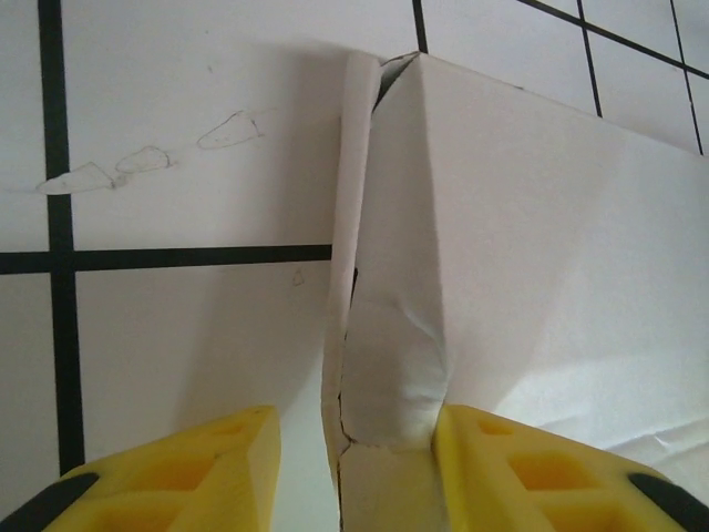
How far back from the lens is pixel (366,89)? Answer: The camera is 12.0 cm from pixel (366,89).
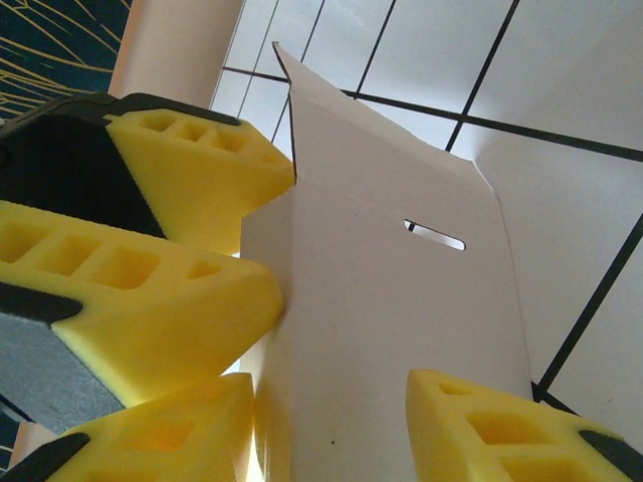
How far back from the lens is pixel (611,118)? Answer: The camera is 16.0 cm from pixel (611,118).
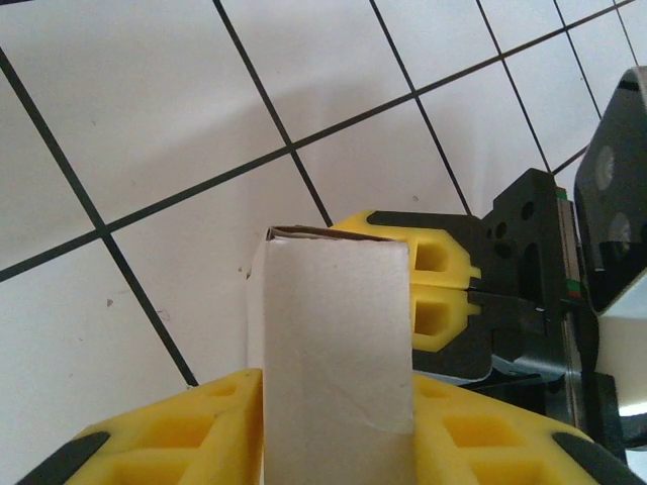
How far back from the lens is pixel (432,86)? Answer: The camera is 26.6 cm from pixel (432,86).
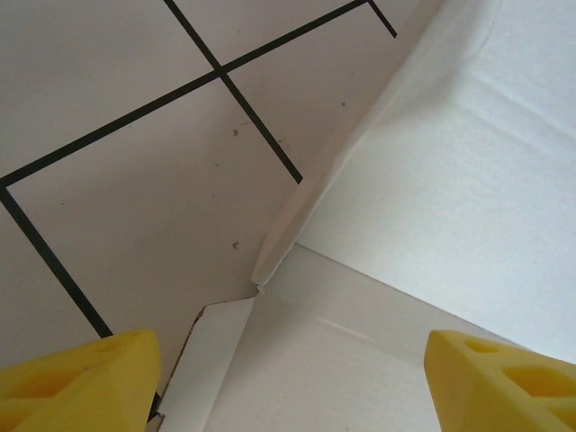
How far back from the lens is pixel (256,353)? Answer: The camera is 14.4 cm from pixel (256,353).
